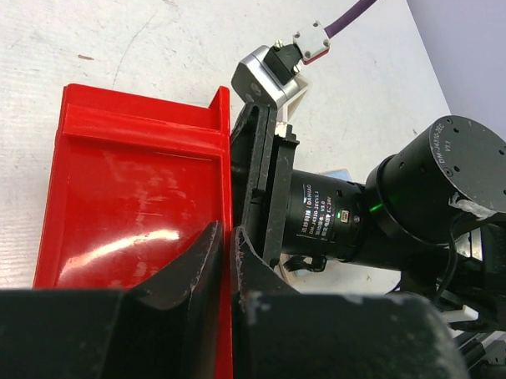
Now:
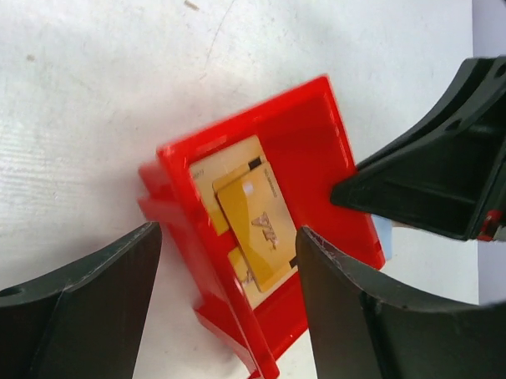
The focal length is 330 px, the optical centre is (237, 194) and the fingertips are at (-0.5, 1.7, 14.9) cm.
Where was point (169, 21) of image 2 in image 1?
[65, 74]
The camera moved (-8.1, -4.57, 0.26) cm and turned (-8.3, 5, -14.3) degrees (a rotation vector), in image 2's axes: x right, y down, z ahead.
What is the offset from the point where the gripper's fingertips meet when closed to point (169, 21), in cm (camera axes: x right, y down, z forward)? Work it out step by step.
Same point in image 1: (65, 74)
Lens distortion: small
Without the rotation = (65, 74) rotated by (8.3, -5, 14.3) degrees = (58, -40)
Disparity in x = 58 − 169 = -111 px
Pixels from centre = 58 − 237 = -179 px
Depth = (focal length × move right − pixels from centre × move ahead) ÷ disparity = (330 × (-8.1) − (-179) × 0.26) ÷ (-111) = (-2673 − (-46.54)) ÷ (-111) = -2626.46 ÷ (-111) = 23.7 cm
Right of the camera ≈ -4.9 cm
Down from the camera ≈ -12.7 cm
From the fingertips = (right, down, depth) − fingertips = (-4.9, -12.7, 23.7) − (-0.5, 1.7, 14.9) = (-4.4, -14.4, 8.8) cm
If I closed now, would that point be between the fingertips? no
